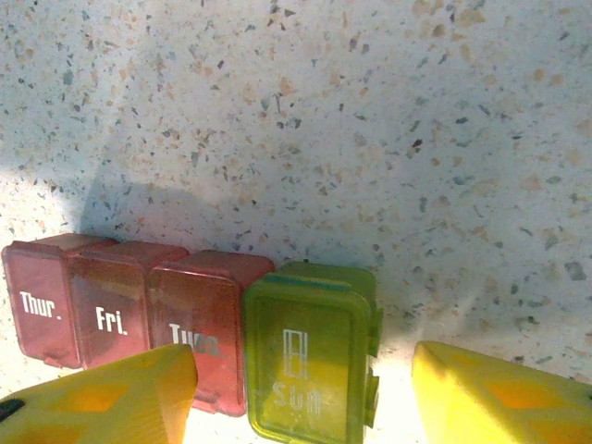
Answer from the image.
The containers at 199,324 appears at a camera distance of 9.0 cm.
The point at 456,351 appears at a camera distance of 8.2 cm.
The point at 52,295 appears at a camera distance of 10.7 cm.
